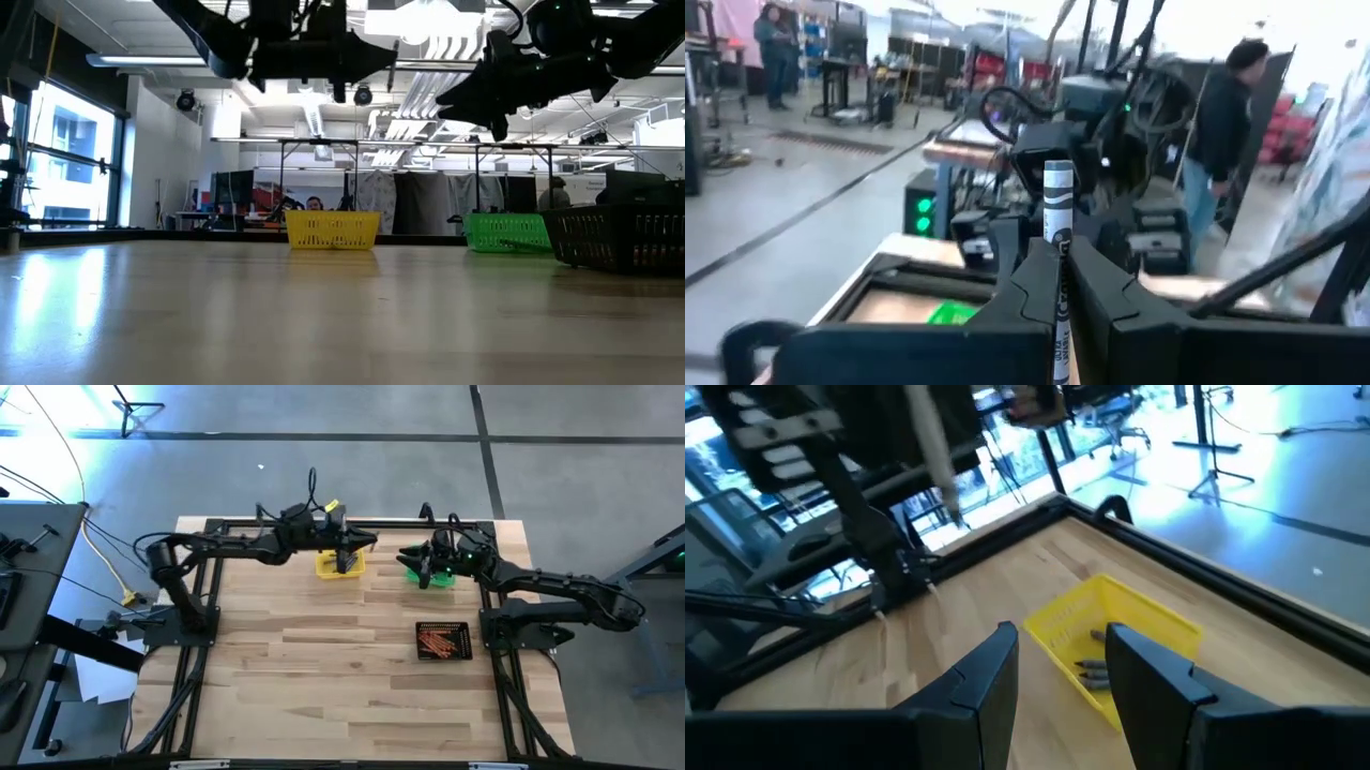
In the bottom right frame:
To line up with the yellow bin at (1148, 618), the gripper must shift right.
